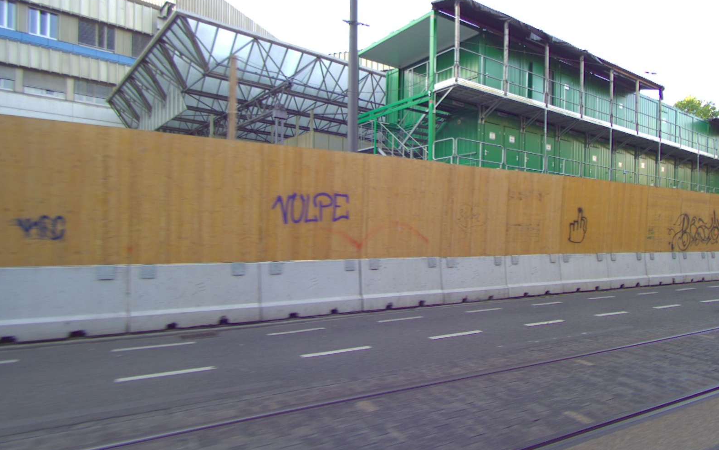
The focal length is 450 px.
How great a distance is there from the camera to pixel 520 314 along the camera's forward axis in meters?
8.21

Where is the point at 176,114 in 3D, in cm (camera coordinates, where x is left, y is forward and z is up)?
(1067, 2675, 621)

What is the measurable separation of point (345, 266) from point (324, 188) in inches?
59.1

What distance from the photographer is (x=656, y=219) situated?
45.8ft

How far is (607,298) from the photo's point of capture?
1004cm

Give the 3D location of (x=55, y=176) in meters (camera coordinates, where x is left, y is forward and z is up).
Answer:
(4.33, 6.61, 0.67)

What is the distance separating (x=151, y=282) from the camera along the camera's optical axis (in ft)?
23.6

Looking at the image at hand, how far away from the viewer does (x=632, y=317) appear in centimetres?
792

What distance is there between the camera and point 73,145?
21.9 ft

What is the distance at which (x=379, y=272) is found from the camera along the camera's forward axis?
9099 mm

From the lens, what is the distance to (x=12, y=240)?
6.45 m

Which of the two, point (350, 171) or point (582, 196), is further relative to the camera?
point (582, 196)

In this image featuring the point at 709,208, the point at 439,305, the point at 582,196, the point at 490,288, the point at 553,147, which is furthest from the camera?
the point at 553,147

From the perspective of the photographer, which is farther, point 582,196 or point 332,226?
point 582,196

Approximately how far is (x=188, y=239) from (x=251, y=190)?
4.25 feet

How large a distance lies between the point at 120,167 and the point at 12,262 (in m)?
1.87

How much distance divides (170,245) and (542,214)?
8798 millimetres

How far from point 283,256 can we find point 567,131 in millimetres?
16433

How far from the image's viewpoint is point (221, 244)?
25.4ft

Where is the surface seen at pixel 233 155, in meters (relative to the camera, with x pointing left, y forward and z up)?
(2.12, 7.71, 1.13)

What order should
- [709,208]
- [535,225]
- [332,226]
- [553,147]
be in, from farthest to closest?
[553,147]
[709,208]
[535,225]
[332,226]

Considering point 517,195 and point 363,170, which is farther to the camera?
point 517,195

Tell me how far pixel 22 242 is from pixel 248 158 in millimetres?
3377
